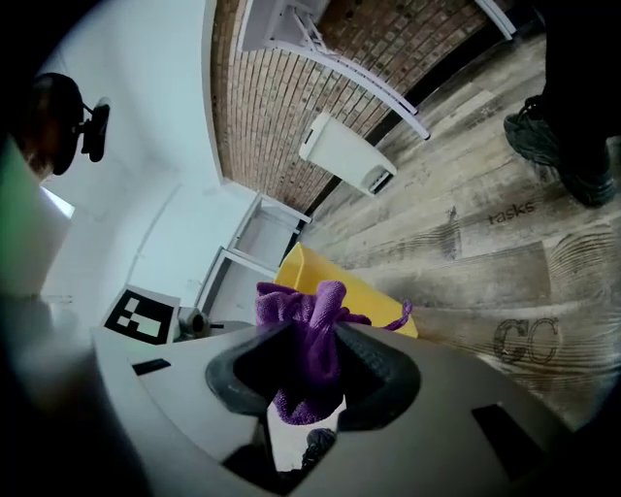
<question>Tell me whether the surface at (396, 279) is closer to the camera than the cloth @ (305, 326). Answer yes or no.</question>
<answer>No.</answer>
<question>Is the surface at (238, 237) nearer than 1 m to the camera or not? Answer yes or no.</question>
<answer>No.</answer>
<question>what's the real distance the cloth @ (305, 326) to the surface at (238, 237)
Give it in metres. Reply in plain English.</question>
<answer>The direct distance between the cloth @ (305, 326) and the surface at (238, 237) works out to 1.58 m.</answer>
